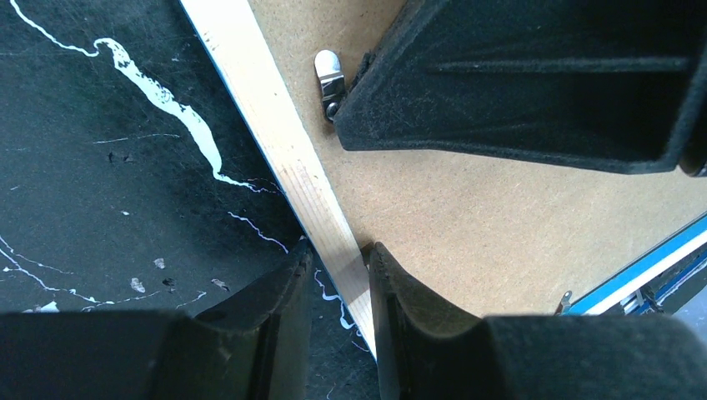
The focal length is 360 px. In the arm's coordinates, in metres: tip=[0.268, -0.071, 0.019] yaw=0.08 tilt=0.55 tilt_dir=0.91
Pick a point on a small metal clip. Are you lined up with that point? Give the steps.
Small metal clip: at (328, 66)
Going straight down, the gripper lands at: (341, 246)
Offset right in the picture ≈ -0.006 m
Offset up in the picture ≈ 0.071 m
Picture right, in the arm's axes = (cos(yaw), sin(yaw)) = (cos(0.08), sin(0.08)) = (0.997, 0.080)
Picture up, in the arm's axes = (-sin(yaw), cos(yaw)) = (-0.080, 0.997)
Move = offset right × picture right + offset up × picture up = -0.006 × (0.997, 0.080) + 0.071 × (-0.080, 0.997) = (-0.012, 0.070) m
Goal = tip + move = (0.268, -0.071) + (-0.012, 0.070) = (0.256, -0.001) m
Length of the move = √((-0.012)² + 0.070²) = 0.071 m
Lined up (within 0.02 m)? 0.071 ≥ 0.02, so no
